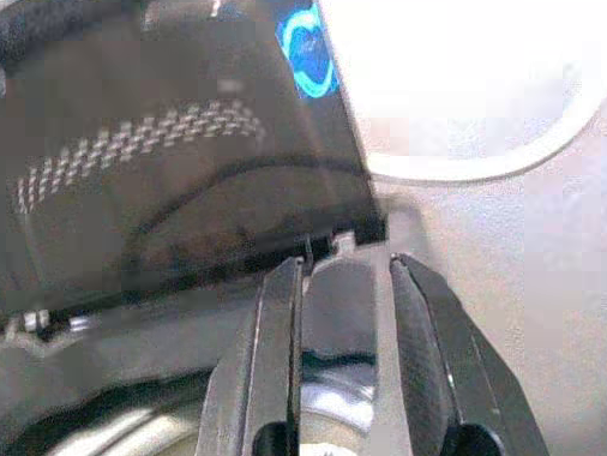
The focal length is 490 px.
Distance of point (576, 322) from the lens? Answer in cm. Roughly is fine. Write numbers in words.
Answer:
Fifty-seven centimetres
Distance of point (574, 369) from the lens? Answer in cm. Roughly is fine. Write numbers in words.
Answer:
Fifty-eight centimetres
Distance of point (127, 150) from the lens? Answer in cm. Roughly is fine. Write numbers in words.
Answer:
Forty-four centimetres
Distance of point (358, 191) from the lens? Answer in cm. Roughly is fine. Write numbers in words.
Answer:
Forty centimetres
